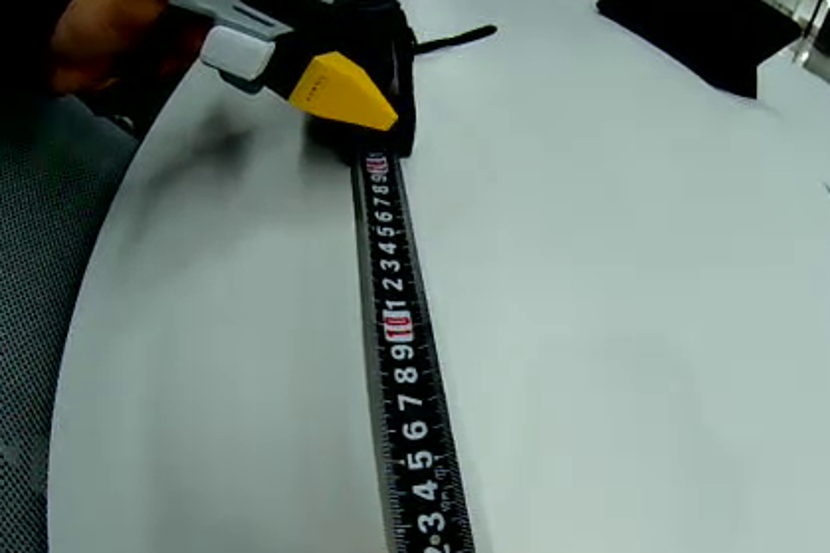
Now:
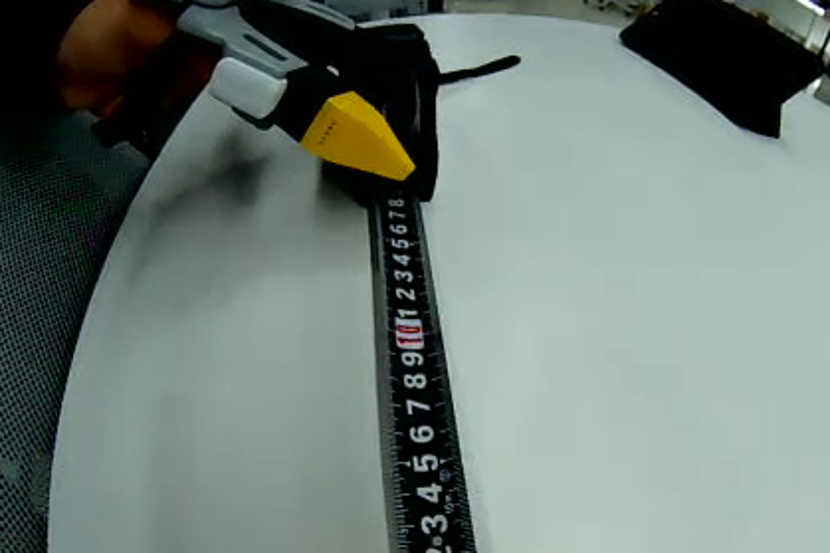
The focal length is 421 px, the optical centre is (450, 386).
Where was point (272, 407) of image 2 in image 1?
[264, 357]
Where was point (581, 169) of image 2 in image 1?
[556, 130]
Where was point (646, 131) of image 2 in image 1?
[622, 95]
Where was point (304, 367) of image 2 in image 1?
[293, 318]
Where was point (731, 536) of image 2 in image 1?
[712, 472]
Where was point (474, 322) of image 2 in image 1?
[454, 270]
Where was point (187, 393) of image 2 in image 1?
[182, 351]
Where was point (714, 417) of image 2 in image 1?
[689, 357]
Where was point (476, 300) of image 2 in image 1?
[455, 250]
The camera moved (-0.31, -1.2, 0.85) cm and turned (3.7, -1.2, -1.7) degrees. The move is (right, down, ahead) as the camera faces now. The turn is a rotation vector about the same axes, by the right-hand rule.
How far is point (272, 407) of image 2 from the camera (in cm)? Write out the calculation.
Match in image 1: (264, 357)
Lens distortion: too large to triangulate
Estimated depth ≈ 15.4 cm
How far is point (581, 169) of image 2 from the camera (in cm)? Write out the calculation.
Match in image 1: (556, 130)
Lens distortion: too large to triangulate
Estimated depth ≈ 21.0 cm
